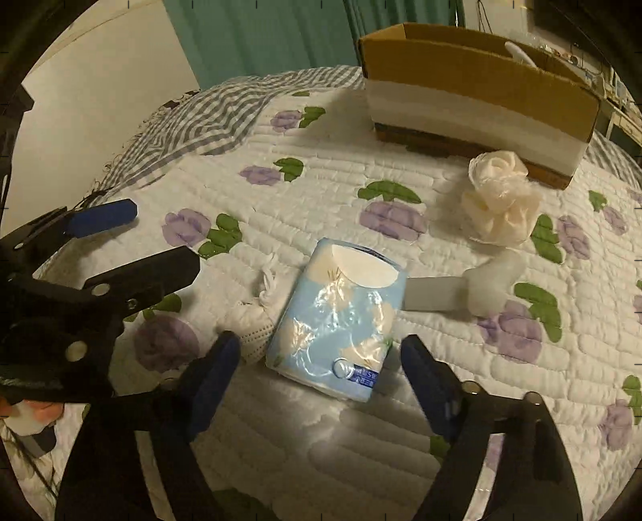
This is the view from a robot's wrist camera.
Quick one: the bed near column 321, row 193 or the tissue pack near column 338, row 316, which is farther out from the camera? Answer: The bed.
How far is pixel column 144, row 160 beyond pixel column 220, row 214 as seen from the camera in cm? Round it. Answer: About 7cm.
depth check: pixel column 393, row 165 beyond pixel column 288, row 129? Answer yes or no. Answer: No.
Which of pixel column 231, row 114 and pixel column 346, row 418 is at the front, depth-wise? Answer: Pixel column 346, row 418.
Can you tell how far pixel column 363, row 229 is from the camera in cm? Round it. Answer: About 18cm.
